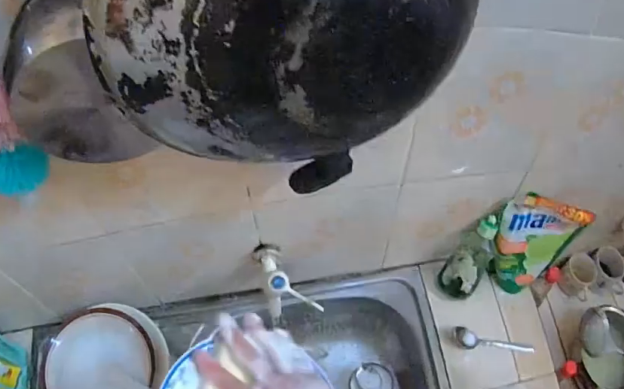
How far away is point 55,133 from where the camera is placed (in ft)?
1.095

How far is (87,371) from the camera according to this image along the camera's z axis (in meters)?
0.623

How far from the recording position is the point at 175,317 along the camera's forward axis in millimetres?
771

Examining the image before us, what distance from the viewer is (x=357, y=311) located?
854 mm

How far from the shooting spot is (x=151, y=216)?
0.581 meters

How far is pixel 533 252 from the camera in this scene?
0.787m

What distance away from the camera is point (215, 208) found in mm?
593

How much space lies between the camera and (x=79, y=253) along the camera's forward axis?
60.7 centimetres

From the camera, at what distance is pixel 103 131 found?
0.339 meters
